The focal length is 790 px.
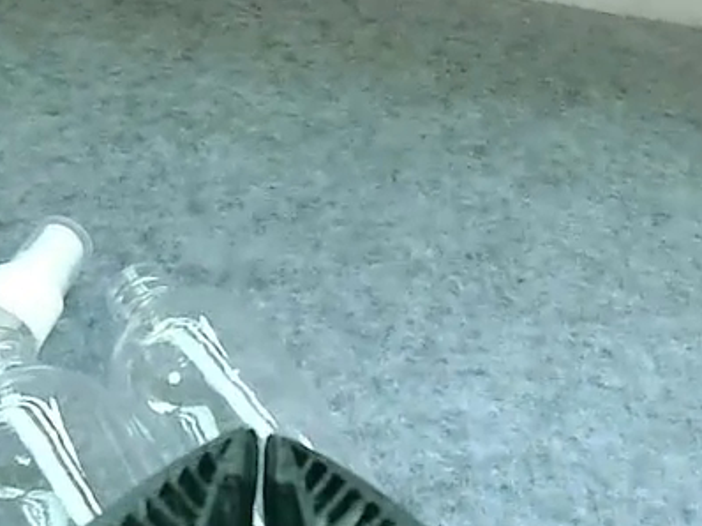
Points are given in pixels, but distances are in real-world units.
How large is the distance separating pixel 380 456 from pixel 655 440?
8.6cm

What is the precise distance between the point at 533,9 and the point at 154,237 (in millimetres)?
260

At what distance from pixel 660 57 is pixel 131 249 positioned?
0.969ft

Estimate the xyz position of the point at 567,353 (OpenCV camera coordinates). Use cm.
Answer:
(6.9, 2.9, 25.8)

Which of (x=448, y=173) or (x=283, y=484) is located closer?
(x=283, y=484)

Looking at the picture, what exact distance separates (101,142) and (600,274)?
18.5 cm

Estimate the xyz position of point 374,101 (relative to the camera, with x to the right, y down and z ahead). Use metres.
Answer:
(0.010, -0.068, 0.337)

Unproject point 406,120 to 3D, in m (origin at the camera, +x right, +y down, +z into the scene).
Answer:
(0.023, -0.058, 0.331)

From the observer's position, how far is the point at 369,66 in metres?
0.36

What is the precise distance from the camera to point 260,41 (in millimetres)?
351

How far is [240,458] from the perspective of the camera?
0.12 meters

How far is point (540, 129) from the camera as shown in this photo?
13.66 inches

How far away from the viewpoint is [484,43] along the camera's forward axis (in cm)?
38.8

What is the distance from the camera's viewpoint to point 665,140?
36.1 centimetres

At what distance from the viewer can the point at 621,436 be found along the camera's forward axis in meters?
0.24

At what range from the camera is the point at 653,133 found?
0.36 meters

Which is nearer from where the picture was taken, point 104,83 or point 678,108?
point 104,83

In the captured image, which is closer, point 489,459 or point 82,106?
point 489,459

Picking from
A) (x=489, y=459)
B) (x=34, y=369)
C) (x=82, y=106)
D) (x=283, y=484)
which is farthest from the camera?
(x=82, y=106)

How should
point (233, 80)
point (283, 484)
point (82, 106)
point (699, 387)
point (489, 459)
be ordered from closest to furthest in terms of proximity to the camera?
point (283, 484), point (489, 459), point (699, 387), point (82, 106), point (233, 80)

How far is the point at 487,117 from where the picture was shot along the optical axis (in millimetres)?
346

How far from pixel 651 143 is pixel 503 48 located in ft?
0.28

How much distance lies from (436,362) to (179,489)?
0.14 meters
